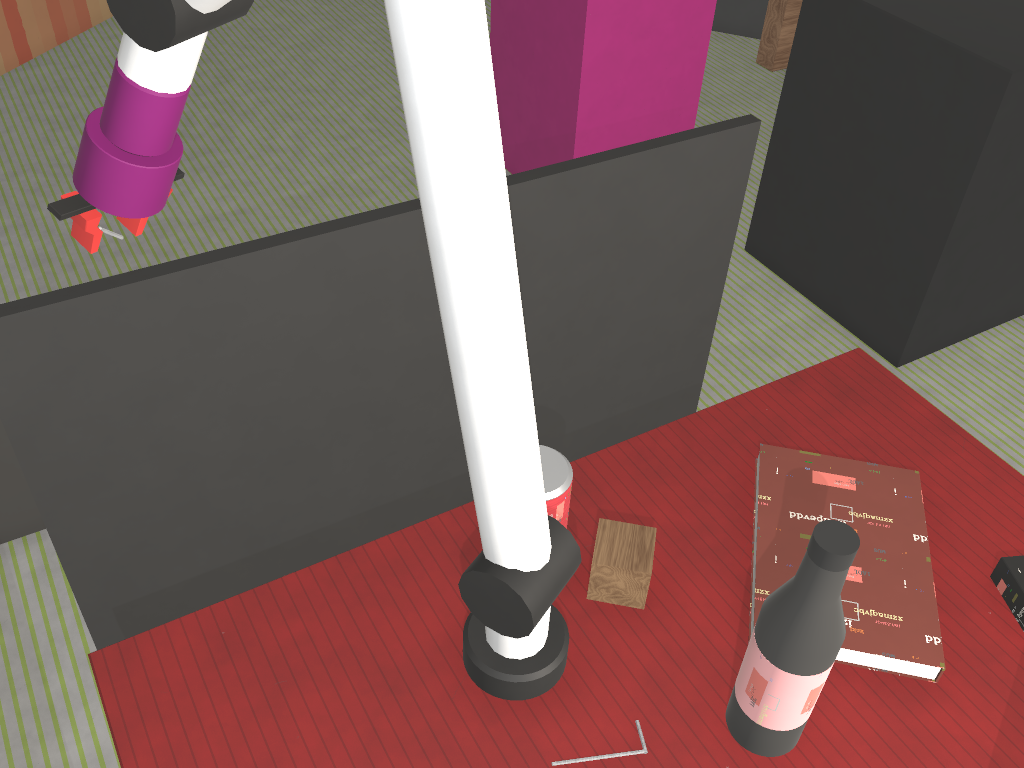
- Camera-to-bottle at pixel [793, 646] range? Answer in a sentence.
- The bottle at pixel [793, 646] lies at roughly 683 mm from the camera.
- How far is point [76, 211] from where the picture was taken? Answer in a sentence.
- Relative to the camera, point [76, 211] sits at a depth of 741 mm.
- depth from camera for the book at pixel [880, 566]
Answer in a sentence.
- In camera coordinates, the book at pixel [880, 566] has a depth of 893 mm.
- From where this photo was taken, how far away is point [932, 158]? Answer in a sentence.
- In camera coordinates, point [932, 158] has a depth of 2137 mm.
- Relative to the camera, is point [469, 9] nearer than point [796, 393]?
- Yes.
